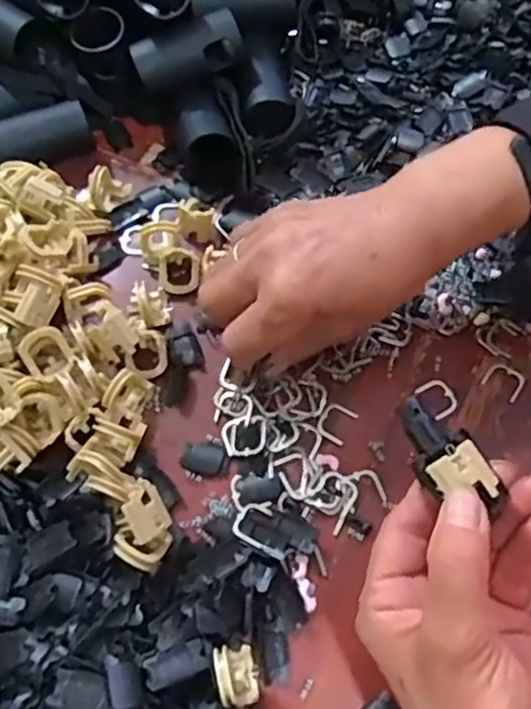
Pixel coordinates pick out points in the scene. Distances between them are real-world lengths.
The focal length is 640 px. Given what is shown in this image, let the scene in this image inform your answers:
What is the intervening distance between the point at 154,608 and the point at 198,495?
0.169 ft

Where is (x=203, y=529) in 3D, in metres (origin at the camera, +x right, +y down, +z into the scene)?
(-0.028, 0.080, 0.303)

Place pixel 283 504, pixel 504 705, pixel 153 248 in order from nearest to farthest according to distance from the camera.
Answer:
1. pixel 504 705
2. pixel 283 504
3. pixel 153 248

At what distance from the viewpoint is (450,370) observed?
1.083 ft

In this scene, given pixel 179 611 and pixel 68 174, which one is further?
pixel 68 174

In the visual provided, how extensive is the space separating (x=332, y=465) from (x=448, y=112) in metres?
0.222

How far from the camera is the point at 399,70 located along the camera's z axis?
1.260 ft

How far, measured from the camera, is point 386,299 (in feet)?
0.931

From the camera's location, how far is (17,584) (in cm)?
27.2

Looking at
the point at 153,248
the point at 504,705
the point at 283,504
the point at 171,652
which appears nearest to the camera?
the point at 504,705

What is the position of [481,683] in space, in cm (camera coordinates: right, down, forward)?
(6.8, 10.3, 20.9)

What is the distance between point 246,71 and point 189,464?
0.731ft

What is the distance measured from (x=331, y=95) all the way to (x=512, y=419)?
0.696ft

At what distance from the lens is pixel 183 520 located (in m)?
0.305

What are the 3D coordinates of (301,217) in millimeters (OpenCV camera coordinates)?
(16, -61, 283)

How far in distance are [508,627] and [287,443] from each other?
0.121m

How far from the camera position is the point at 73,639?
0.860ft

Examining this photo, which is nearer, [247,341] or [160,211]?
[247,341]

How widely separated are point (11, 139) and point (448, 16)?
0.915 feet

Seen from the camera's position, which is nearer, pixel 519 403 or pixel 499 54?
pixel 519 403

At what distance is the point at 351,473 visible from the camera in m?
0.311

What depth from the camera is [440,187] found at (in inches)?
10.74

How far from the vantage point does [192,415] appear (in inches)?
12.86
